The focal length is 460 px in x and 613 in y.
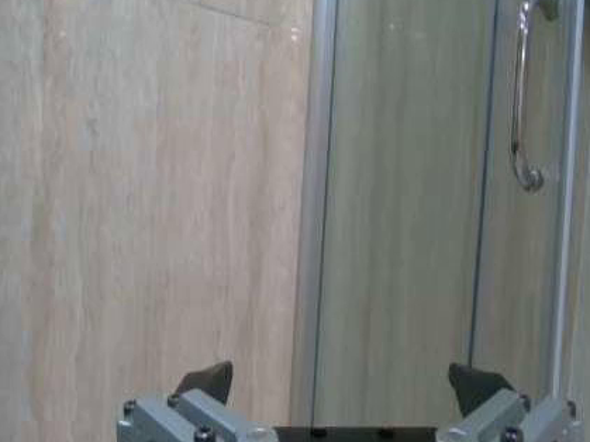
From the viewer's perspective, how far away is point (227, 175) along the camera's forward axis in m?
0.78

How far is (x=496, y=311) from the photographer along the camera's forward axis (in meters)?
0.50

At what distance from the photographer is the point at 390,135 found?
68.1 centimetres

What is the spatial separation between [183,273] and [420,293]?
0.38 meters

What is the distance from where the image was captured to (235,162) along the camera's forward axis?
78.7 cm

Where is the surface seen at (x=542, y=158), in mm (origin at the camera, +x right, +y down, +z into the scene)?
(257, -49, 465)

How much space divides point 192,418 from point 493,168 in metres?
0.46

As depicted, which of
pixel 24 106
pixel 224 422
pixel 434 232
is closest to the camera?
pixel 224 422

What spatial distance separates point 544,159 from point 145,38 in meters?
0.57

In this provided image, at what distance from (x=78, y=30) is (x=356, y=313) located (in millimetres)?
522

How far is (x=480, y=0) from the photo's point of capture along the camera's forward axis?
0.54 metres

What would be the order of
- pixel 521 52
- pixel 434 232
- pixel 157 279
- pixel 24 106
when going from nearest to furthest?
pixel 521 52 < pixel 434 232 < pixel 24 106 < pixel 157 279

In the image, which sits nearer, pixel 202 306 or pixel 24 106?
pixel 24 106

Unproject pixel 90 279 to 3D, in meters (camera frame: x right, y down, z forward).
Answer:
(-0.305, 0.065, 0.708)

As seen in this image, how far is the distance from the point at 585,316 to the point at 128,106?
1141mm

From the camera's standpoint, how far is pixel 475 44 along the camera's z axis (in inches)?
21.55

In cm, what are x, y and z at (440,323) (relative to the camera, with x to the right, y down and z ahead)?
(18.4, 9.6, 57.5)

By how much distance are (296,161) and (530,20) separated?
44.1cm

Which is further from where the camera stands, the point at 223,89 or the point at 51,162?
the point at 223,89

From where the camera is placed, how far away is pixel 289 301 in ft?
2.77

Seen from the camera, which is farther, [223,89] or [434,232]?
[223,89]

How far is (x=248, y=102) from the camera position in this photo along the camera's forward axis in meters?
0.79

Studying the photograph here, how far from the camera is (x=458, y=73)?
1.867 ft
